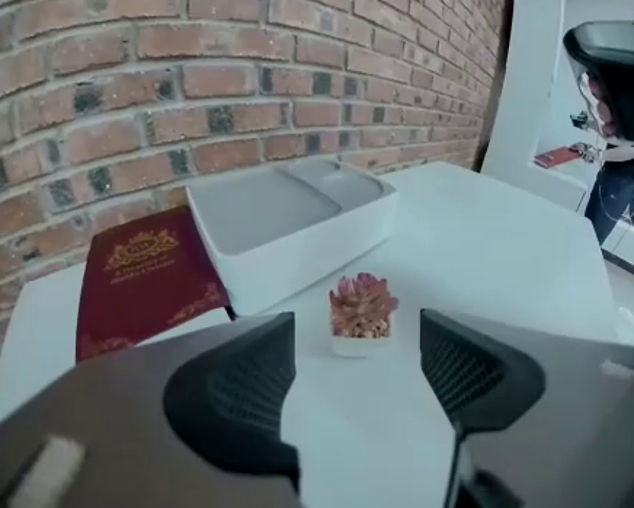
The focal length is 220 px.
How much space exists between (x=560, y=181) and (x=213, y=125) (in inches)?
56.17

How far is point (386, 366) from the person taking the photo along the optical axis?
191 mm

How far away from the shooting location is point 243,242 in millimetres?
204

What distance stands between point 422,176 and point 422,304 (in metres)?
0.492

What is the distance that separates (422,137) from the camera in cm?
60.8

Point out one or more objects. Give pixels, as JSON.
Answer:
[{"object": "flowers", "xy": [362, 313]}]

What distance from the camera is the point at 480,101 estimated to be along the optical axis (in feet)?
2.401

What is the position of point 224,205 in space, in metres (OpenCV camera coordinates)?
(-0.112, -0.054, 0.258)

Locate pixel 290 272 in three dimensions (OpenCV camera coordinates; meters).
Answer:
(-0.028, 0.020, 0.235)

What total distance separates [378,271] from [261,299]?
0.150 m

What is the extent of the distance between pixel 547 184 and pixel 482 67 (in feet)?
2.310

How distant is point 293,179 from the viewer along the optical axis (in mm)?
321

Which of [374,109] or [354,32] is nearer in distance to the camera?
[354,32]

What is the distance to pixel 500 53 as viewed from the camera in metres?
0.614

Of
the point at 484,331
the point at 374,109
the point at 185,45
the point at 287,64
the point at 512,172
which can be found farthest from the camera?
the point at 512,172

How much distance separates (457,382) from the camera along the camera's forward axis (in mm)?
67

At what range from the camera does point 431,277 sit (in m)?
0.270

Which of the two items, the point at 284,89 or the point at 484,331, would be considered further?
the point at 284,89
